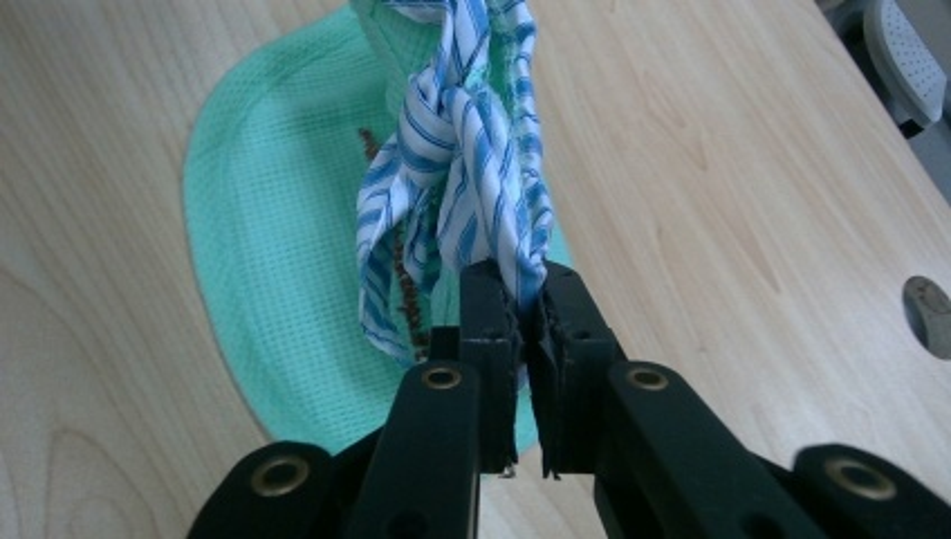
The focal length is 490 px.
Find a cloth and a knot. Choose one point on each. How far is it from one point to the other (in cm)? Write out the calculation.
Cloth: at (454, 185), depth ≈ 9.7 cm
Knot: at (425, 131), depth ≈ 9.4 cm
Offset across the image ≈ 1.1 cm
Depth offset = 9.7 − 9.4 = 0.3 cm
Straight-line distance = √(offset across the image² + depth offset²) = √(1.1² + 0.3²) = 1.1 cm
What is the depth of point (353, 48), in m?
0.197
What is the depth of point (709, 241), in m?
0.236
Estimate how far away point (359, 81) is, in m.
0.194
